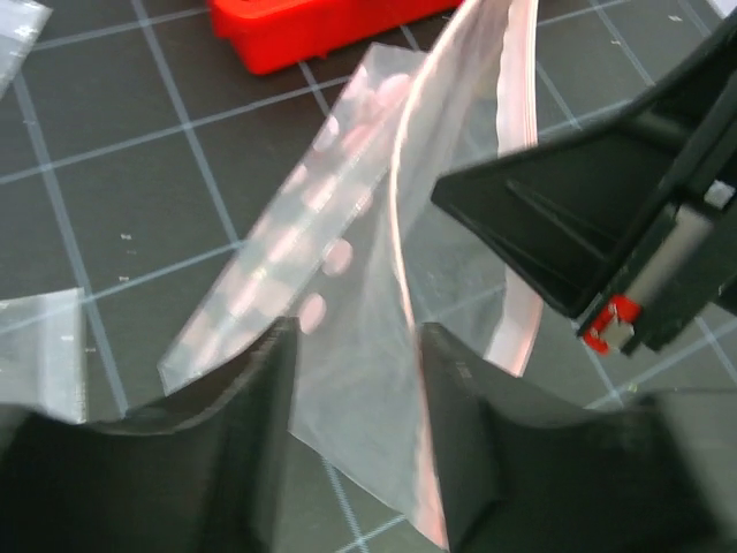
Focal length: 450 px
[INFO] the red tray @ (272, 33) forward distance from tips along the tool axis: 26.9 cm
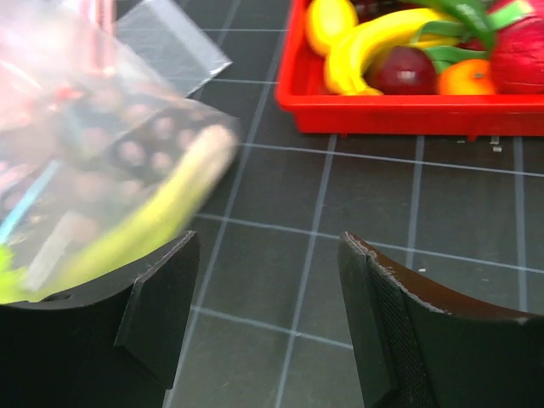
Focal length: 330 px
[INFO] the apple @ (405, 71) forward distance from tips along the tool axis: 25.6 cm
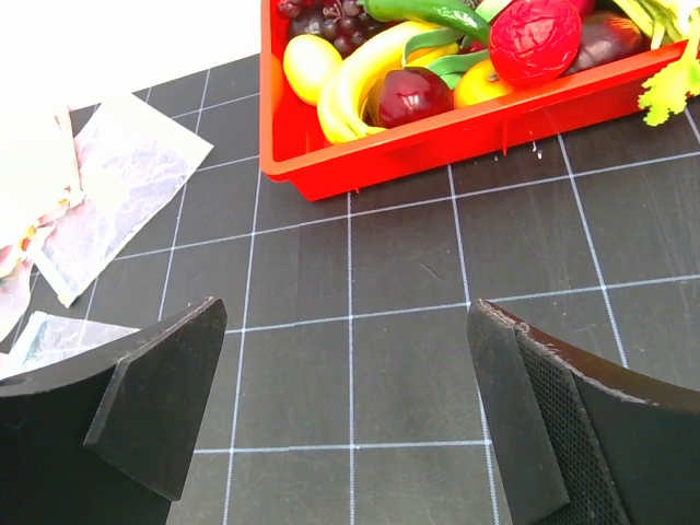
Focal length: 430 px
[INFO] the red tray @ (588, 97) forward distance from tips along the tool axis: 25.0 cm
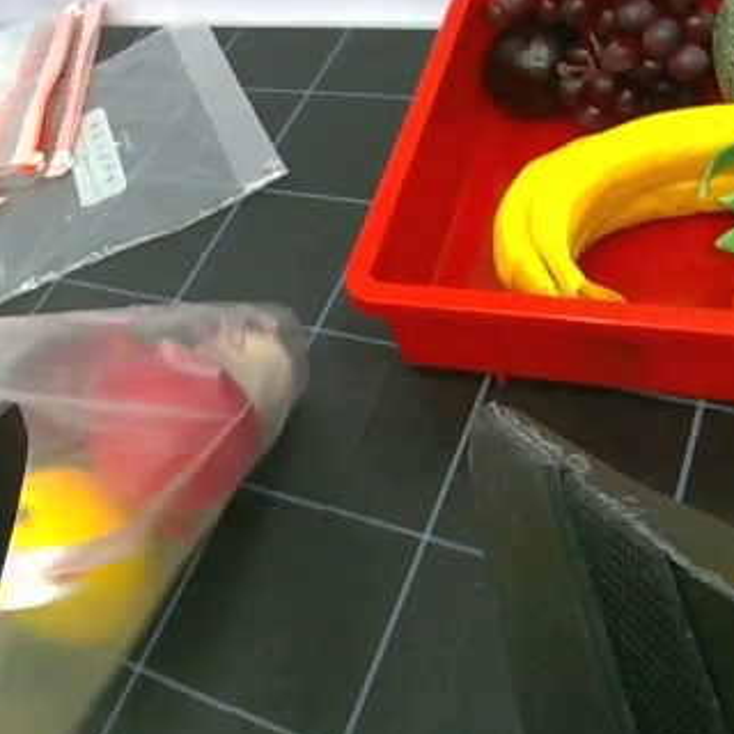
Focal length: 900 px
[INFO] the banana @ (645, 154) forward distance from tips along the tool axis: 27.8 cm
